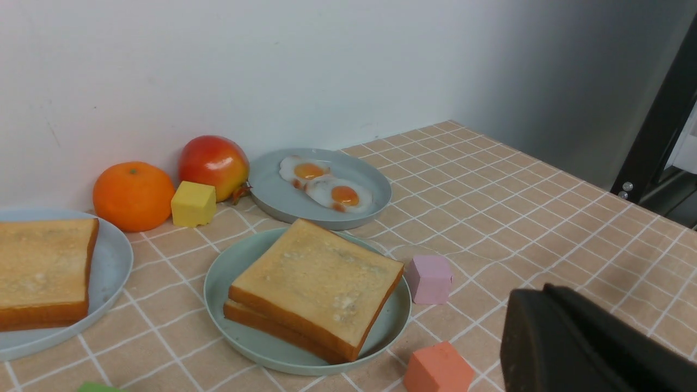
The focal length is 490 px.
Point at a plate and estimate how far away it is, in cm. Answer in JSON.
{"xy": [264, 349], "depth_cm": 39.3}
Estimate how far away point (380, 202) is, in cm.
61.9
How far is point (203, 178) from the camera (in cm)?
53.1
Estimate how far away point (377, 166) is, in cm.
72.7
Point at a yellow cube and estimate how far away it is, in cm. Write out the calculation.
Position in the image: (194, 196)
Edge pixels: (193, 182), (193, 227)
Apparent size = 227 - 182 = 45 px
Real size ≈ 4.7 cm
Distance from the camera = focal length × real size / apparent size = 490 × 4.7 / 45 = 51.2 cm
